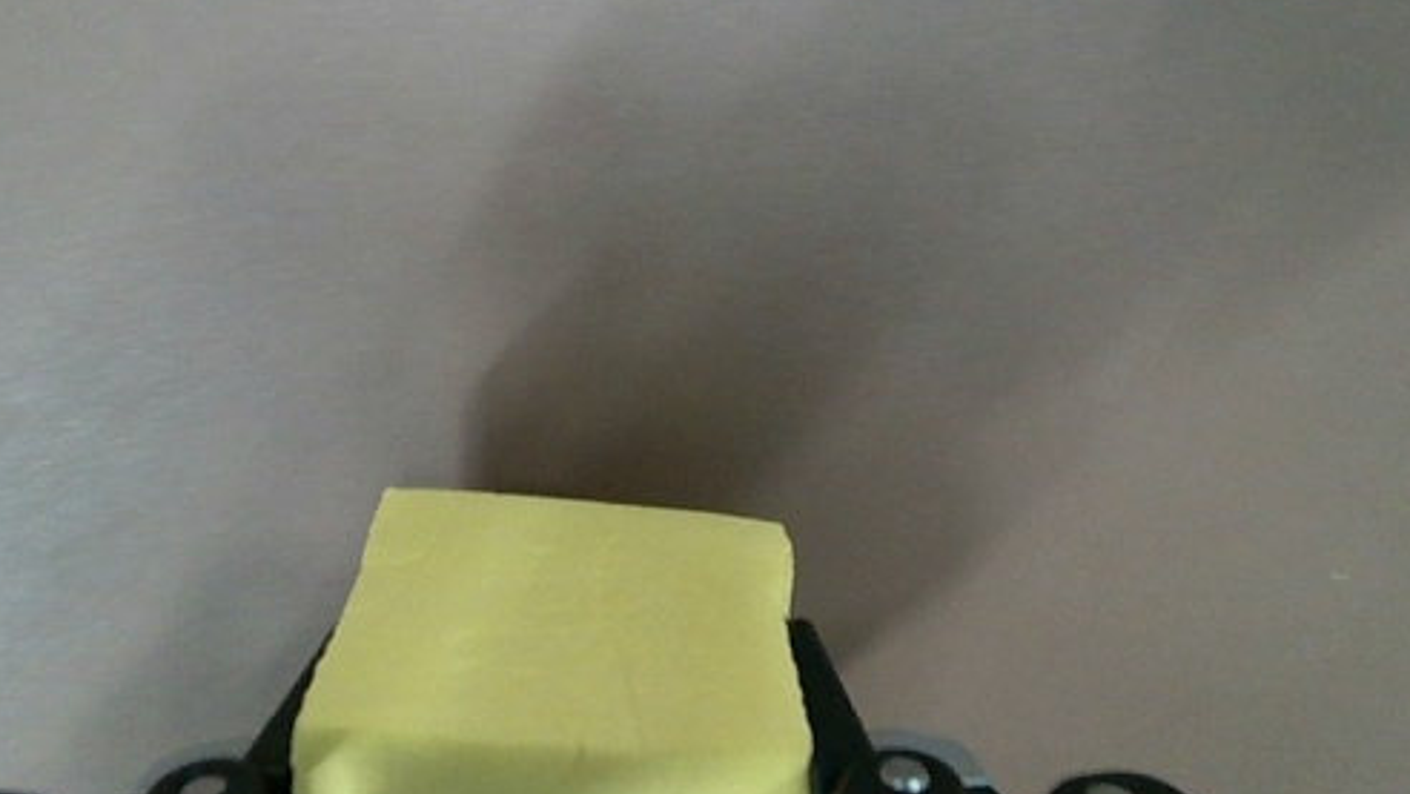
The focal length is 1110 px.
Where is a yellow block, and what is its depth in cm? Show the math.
Position in the image: (548, 743)
Endpoints: (299, 718), (803, 718)
Span in pixels = 803 − 299 = 504 px
Actual span ≈ 5.2 cm
Distance = focal length × actual span ÷ span in pixels = 1110 × 5.2 ÷ 504 = 11.5 cm
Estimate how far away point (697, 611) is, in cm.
13.3
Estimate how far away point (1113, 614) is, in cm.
20.6
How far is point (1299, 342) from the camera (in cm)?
19.5
